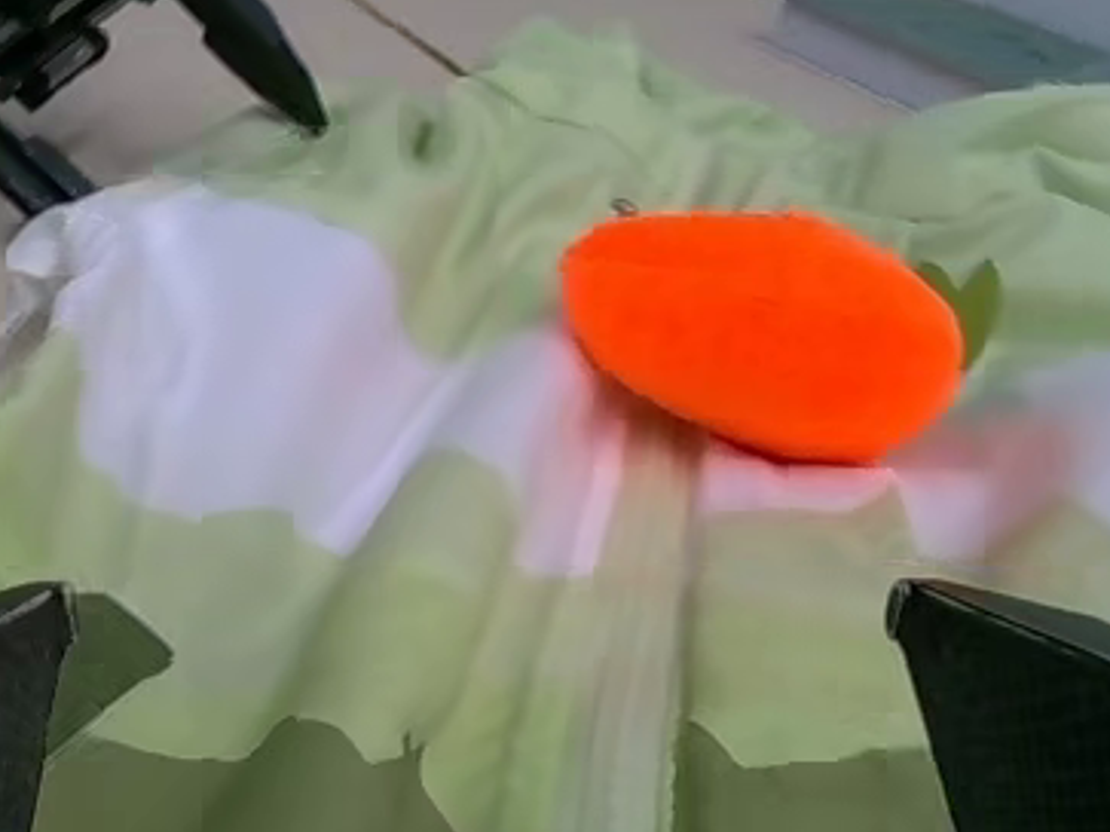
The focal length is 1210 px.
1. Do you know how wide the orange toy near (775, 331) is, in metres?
0.049 metres
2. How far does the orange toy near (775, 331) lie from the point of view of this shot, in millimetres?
254 millimetres
